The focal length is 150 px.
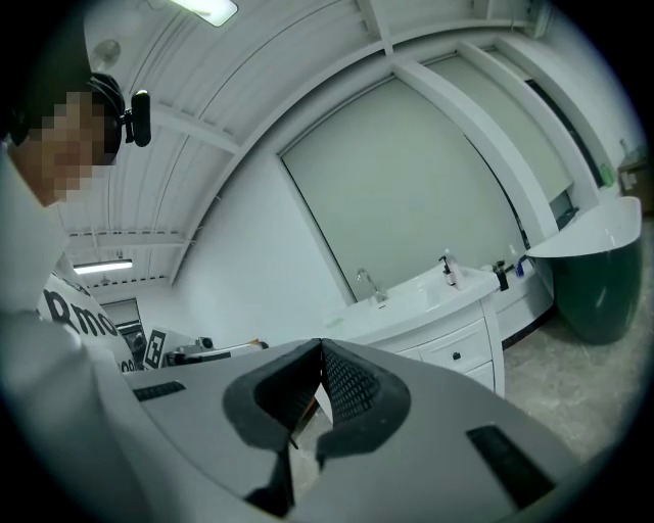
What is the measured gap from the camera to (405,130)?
97.8 centimetres

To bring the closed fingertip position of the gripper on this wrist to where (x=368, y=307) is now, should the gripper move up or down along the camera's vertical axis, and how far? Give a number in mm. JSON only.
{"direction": "down", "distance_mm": 240}

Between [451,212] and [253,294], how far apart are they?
6.470 ft

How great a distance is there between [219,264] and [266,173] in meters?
1.353

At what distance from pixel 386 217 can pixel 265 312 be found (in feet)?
4.842

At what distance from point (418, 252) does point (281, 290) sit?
1212mm

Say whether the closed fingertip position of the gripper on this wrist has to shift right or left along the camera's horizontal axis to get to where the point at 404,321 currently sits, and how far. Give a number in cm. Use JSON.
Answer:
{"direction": "right", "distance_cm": 29.2}

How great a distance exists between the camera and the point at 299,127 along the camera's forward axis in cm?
129.5

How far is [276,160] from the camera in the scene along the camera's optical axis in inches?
55.29

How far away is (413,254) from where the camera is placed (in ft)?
3.546

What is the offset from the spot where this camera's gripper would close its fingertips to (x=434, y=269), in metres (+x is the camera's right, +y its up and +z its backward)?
(0.682, 0.018, -0.742)

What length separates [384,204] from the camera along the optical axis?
3.710ft

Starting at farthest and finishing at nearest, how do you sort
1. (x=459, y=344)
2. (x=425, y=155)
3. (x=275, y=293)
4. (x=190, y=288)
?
1. (x=190, y=288)
2. (x=275, y=293)
3. (x=425, y=155)
4. (x=459, y=344)

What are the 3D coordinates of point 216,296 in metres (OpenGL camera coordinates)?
(-1.646, -0.495, -2.002)

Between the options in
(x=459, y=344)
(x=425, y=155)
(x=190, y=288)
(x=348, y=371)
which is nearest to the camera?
(x=348, y=371)

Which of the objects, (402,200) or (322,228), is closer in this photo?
(402,200)

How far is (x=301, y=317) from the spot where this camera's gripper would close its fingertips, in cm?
131.1

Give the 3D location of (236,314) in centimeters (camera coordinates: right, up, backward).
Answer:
(-115.8, -65.3, -178.4)

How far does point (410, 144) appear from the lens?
0.985 metres

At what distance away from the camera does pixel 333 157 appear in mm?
1264

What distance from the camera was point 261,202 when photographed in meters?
1.453

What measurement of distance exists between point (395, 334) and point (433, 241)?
33.02 inches

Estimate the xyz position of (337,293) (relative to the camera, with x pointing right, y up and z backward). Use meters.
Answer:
(0.086, -0.230, -1.164)

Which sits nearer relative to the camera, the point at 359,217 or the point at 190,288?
the point at 359,217

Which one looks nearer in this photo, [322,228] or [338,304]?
[338,304]

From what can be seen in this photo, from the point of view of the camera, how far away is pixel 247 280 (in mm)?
1616

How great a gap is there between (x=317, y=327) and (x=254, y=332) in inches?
35.39
